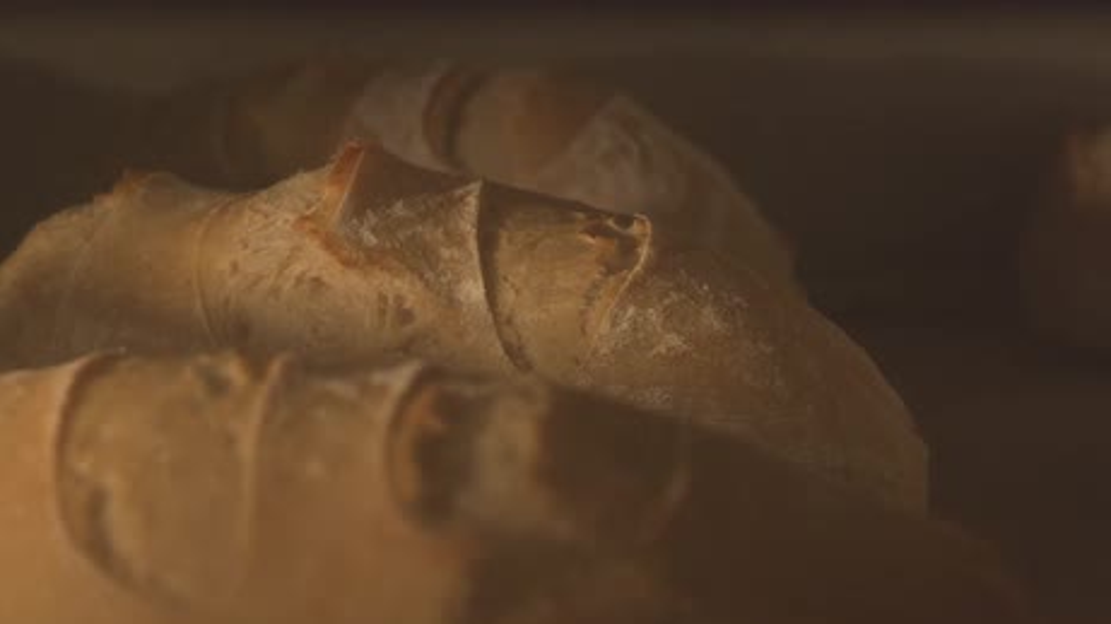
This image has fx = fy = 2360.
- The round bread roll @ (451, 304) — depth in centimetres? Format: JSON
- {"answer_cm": 45.8}
